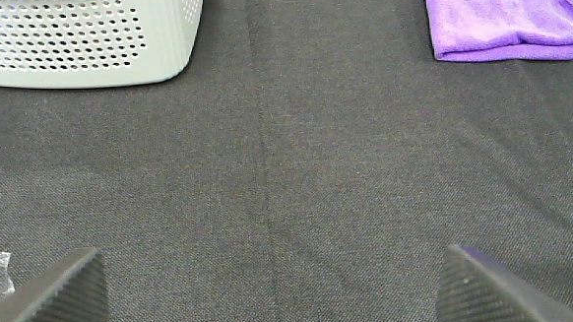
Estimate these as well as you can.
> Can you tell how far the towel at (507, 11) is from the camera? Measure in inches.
About 18.4 in.
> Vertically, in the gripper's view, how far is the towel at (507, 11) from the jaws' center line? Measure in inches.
Up by 1.3 in.
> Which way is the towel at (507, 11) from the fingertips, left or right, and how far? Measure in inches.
Right by 9.0 in.
